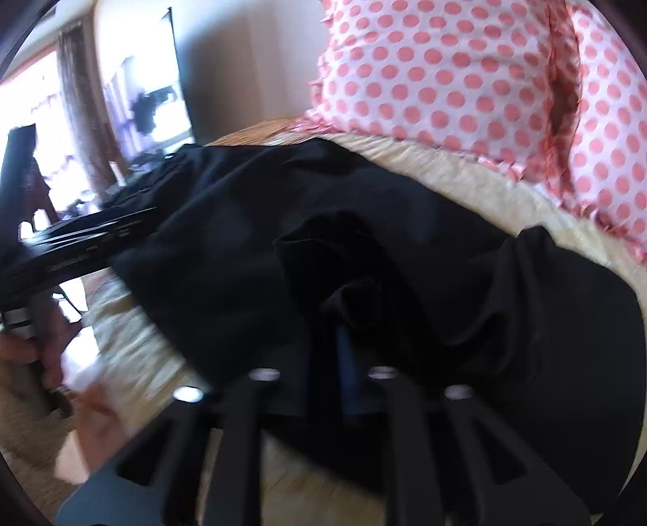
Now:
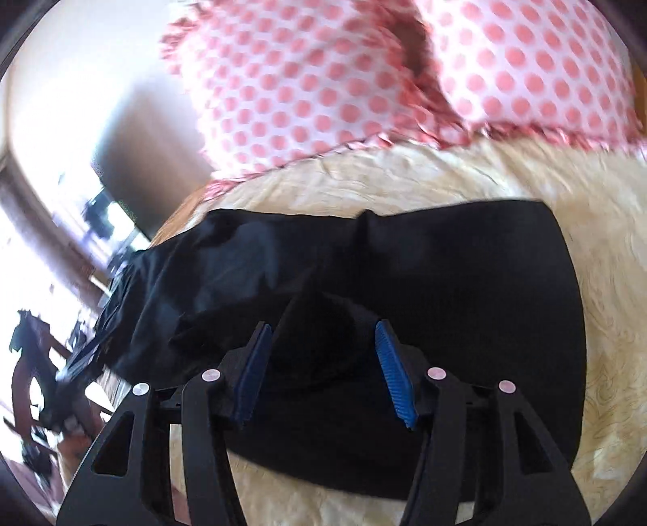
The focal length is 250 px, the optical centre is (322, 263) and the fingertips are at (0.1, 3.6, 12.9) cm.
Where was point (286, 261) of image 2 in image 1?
[442, 233]
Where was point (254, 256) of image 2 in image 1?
[394, 208]
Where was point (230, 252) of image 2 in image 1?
[349, 189]
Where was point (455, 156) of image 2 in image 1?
[570, 221]
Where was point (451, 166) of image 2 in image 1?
[568, 227]
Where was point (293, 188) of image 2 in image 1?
[419, 165]
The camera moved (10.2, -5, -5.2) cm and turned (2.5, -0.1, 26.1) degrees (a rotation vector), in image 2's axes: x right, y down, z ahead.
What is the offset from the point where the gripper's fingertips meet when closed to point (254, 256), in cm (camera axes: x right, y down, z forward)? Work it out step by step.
In image 1: (394, 208)
Lens distortion: small
With the camera's turn undone = (394, 208) rotated by (-2.5, 0.1, -26.1) degrees = (365, 193)
Disparity in x = 365 - 254 = 111 px
Pixels from centre = 365 - 322 = 43 px
Depth = (focal length * move right - pixels from centre * move ahead) / disparity = (250 * 10.2 - 43 * (-5.2)) / 111 = (2550 - (-223.6)) / 111 = 2773.6 / 111 = 25.0 cm
Right of the camera ~ -7.0 cm
Down from the camera ~ -0.8 cm
From the fingertips = (right, down, depth) - fingertips = (-7.0, -0.8, 25.0) - (0.1, 3.6, 12.9) = (-7.1, -4.4, 12.1) cm
Would the fingertips close on that exact spot? no
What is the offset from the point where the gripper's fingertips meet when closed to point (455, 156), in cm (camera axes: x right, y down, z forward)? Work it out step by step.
In image 1: (570, 221)
Lens distortion: too large to triangulate
Estimated depth ~ 24.6 cm
Right of the camera ~ 15.7 cm
Down from the camera ~ -12.7 cm
From the fingertips = (right, down, depth) - fingertips = (15.7, -12.7, 24.6) - (0.1, 3.6, 12.9) = (15.6, -16.3, 11.7) cm
Would the fingertips close on that exact spot? no
